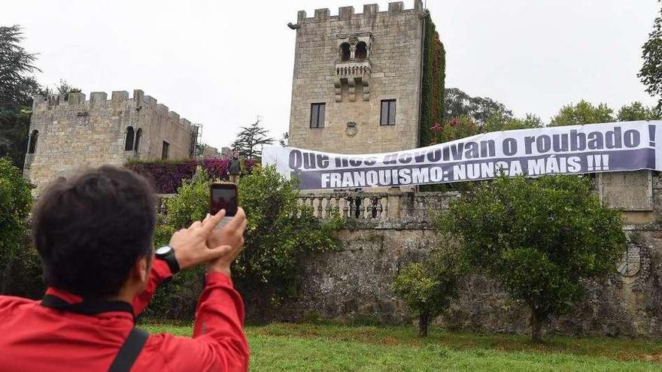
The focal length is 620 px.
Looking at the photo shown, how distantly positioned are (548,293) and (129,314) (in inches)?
439

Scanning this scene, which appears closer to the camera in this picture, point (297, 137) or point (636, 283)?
point (636, 283)

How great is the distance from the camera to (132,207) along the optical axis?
174 cm

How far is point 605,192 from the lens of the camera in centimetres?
1487

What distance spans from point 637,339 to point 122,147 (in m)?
25.2

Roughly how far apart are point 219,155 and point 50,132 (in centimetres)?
1048

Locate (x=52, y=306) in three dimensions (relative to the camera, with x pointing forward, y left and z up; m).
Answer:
(1.71, 0.77, -0.34)

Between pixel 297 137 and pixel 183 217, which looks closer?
pixel 183 217

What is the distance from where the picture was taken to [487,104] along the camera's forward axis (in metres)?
48.5

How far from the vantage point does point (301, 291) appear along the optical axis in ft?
52.9

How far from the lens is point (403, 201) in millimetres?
16359

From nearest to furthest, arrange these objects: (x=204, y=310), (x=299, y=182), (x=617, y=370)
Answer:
(x=204, y=310)
(x=617, y=370)
(x=299, y=182)

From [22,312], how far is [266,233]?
1392 cm

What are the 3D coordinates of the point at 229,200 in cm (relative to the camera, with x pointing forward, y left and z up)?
(216, 36, -5)

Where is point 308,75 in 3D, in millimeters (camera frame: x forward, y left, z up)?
(26609, 988, 4760)

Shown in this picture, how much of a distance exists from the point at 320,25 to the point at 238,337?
25.9 meters

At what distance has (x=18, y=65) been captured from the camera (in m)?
38.8

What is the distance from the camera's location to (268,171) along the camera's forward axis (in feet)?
53.5

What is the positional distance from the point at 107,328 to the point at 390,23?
25.5 meters

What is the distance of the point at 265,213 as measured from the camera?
15.8 m

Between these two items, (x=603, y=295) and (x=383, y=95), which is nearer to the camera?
(x=603, y=295)

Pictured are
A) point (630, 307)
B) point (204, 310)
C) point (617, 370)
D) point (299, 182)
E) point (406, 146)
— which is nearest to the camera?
point (204, 310)

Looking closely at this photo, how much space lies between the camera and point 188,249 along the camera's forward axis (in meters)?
2.06
